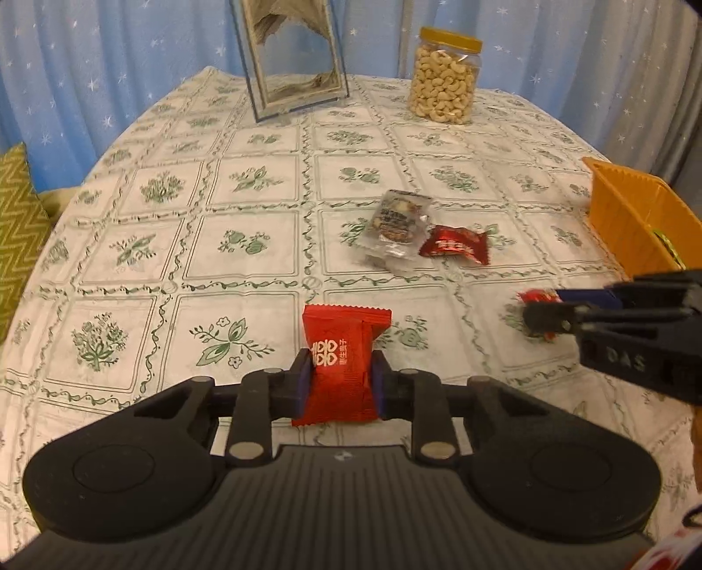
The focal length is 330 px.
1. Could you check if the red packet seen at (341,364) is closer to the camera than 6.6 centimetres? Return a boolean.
false
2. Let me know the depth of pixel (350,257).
23.6 centimetres
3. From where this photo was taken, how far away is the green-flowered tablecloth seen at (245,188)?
28.8 centimetres
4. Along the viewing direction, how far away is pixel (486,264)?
22.7 centimetres
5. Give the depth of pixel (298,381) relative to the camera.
10.6 centimetres
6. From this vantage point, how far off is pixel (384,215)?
24.0 centimetres
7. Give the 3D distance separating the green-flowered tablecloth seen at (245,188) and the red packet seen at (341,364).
21.1 centimetres
